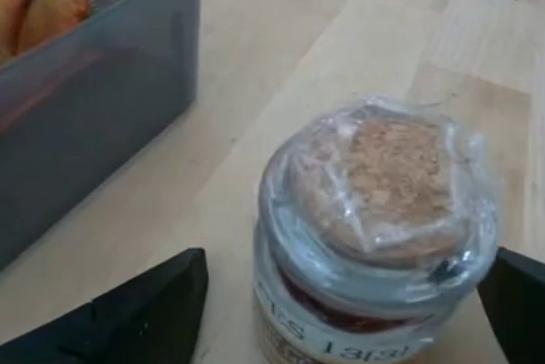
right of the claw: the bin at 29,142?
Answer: no
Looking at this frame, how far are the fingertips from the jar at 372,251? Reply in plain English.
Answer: The gap from the gripper tips to the jar at 372,251 is around 56 mm.
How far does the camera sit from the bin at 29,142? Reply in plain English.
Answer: The depth of the bin at 29,142 is 101 mm.
